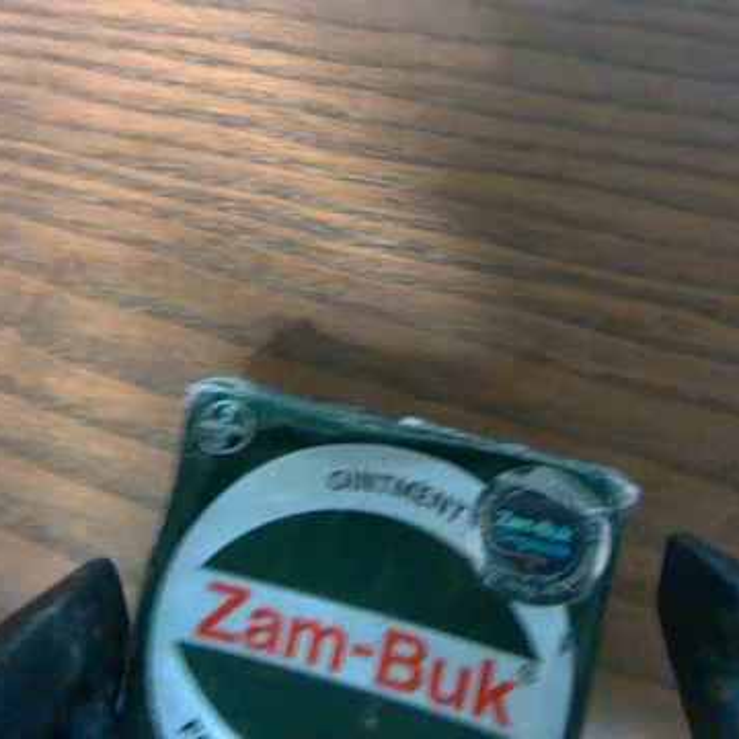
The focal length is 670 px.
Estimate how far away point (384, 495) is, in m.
0.088
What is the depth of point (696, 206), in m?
0.117
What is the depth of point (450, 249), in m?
0.121
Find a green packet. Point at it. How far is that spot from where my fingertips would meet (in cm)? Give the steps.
Where the fingertips would meet: pixel (374, 611), depth: about 9.5 cm
Green packet: pixel (389, 547), depth: about 8.6 cm
Forward = object depth - fingertip depth = 8.6 - 9.5 = -0.9 cm
Right of the fingertips: about 0.2 cm
Down from the fingertips: about -1.1 cm
Straight-line distance = sqrt(forward^2 + right^2 + down^2) = sqrt((-0.9)^2 + 0.2^2 + (-1.1)^2) = 1.4 cm
